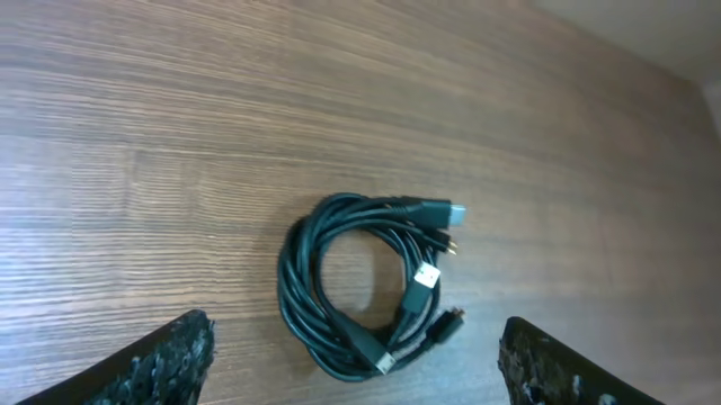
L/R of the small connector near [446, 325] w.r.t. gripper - Right
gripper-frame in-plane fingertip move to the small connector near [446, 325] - Right: 5 cm, then down: 9 cm
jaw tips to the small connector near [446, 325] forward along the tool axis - 10 cm
